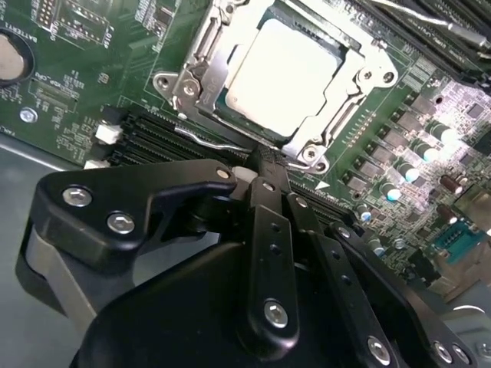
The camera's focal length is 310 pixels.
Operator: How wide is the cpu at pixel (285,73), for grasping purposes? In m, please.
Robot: 0.043
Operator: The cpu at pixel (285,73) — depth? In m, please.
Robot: 0.138
